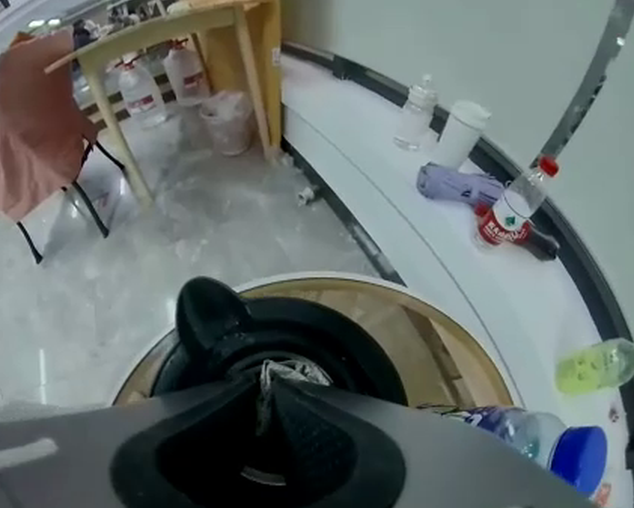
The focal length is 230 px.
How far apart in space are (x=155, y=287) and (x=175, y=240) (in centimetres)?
22.1

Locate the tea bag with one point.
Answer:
(274, 373)

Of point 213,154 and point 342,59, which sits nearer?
point 342,59

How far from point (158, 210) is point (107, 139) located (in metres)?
1.215

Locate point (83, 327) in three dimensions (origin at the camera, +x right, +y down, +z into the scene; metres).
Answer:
(-0.908, 0.293, 0.580)

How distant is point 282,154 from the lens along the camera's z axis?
1114 mm

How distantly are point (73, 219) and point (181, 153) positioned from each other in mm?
759

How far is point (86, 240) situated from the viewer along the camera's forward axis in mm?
772

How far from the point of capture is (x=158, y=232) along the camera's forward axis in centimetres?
84.4

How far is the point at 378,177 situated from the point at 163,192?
1.002 metres

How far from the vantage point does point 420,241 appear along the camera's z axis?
1.956 ft

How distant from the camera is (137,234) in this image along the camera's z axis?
0.829 meters

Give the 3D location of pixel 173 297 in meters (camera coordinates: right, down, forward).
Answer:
(-0.520, 0.160, 0.717)

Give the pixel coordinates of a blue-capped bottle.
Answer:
(563, 455)

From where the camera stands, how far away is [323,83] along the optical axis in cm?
86.4

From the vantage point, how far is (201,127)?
50.84 inches

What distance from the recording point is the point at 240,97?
33.95 inches

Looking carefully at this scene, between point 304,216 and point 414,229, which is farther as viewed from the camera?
point 304,216

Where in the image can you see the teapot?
[210,314]

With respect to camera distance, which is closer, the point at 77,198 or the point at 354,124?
the point at 354,124
